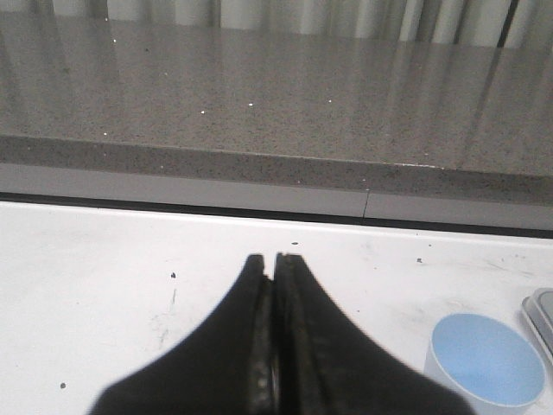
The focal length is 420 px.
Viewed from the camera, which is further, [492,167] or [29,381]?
[492,167]

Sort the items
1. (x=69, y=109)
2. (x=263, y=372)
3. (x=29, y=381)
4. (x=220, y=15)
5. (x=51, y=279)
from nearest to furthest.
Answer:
(x=263, y=372) → (x=29, y=381) → (x=51, y=279) → (x=69, y=109) → (x=220, y=15)

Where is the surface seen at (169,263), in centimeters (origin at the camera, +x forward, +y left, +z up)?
(47.2, 11.9, -8.3)

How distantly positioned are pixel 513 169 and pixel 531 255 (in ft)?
0.363

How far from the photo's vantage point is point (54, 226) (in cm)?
51.5

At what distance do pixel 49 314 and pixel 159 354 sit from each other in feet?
0.390

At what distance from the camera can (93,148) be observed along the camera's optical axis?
507 millimetres

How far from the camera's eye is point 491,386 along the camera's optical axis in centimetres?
32.7

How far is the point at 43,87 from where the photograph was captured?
2.083ft

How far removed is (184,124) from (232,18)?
0.590 m

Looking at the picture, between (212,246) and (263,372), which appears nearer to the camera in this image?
(263,372)

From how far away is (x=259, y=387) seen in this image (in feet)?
0.207

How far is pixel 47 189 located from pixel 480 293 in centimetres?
53.2

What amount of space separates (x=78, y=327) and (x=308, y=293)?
370 mm

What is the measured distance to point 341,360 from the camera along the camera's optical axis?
0.069 m

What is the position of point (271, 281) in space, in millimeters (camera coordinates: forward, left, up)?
(120, 2, -26)

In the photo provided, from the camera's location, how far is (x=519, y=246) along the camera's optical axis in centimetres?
53.3

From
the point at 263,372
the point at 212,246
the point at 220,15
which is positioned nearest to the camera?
the point at 263,372

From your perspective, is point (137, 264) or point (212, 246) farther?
point (212, 246)

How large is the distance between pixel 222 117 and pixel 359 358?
0.536 m

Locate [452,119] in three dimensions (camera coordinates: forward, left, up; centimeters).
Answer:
(62.1, -25.5, 10.0)

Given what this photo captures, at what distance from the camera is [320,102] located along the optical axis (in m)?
0.651

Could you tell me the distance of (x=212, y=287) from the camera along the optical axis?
446mm
